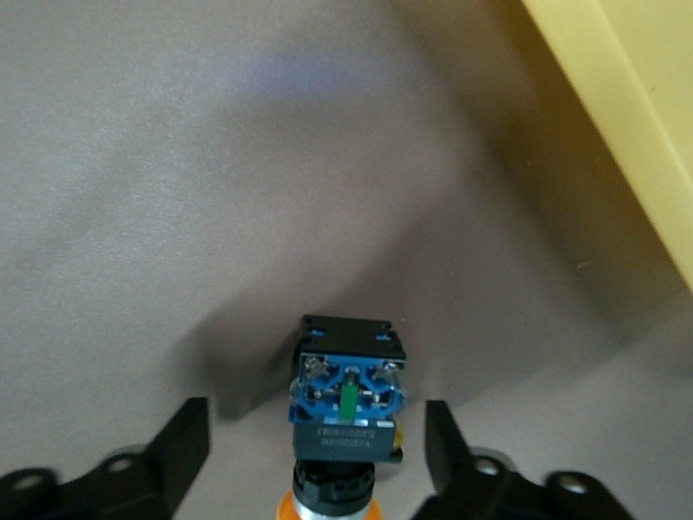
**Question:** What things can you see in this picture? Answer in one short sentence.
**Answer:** I can see a small blue and black electrical part with an orange end, two black gripper fingers, and part of a yellow object on a grey surface.

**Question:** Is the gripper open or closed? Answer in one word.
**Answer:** Open

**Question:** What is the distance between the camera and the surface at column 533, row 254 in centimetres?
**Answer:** Somewhere near 14.7 cm.

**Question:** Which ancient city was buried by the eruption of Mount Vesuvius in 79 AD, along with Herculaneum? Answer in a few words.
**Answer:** The Roman city of Pompeii

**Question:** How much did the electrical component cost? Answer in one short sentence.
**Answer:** I can't tell its price from the photo.

